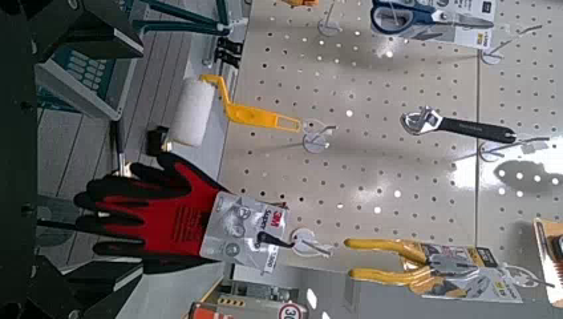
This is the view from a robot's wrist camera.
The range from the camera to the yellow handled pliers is 0.32 m.
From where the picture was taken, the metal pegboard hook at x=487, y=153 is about 0.45 m away.
